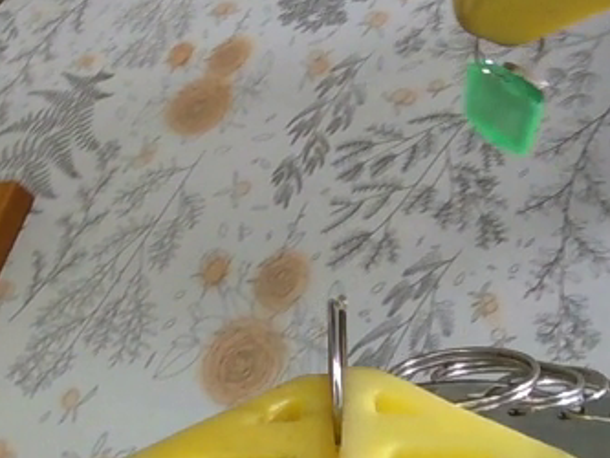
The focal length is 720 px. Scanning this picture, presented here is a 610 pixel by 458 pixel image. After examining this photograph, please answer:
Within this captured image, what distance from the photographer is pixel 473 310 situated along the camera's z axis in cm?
30.5

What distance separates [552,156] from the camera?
329 mm

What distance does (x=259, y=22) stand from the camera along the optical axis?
0.459 meters

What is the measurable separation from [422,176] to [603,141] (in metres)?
0.086

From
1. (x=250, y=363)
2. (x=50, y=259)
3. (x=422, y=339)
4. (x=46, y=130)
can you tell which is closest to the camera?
(x=422, y=339)

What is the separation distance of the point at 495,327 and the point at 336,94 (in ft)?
0.544

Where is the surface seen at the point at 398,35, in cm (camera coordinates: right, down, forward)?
(5.5, -11.3, 40.8)

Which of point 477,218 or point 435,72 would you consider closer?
point 477,218

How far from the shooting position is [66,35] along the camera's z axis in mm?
529

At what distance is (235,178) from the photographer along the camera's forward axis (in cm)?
39.2

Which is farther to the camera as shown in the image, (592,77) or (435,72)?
(435,72)

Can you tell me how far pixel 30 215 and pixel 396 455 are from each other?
1.320 feet

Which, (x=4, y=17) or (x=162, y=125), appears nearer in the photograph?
(x=162, y=125)

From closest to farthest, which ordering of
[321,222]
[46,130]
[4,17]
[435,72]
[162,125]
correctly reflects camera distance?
[321,222] < [435,72] < [162,125] < [46,130] < [4,17]

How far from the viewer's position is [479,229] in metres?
0.323

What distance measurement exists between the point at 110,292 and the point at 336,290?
0.409 feet

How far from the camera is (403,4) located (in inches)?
16.50

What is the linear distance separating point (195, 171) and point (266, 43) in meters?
0.100

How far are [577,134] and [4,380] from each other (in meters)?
0.308

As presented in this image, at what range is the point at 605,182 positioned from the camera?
0.313 metres

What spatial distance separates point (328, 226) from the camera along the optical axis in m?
0.354

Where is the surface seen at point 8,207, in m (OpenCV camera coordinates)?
(-0.173, -0.013, 0.422)

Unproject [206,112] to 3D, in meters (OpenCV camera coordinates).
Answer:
(-0.060, -0.071, 0.430)
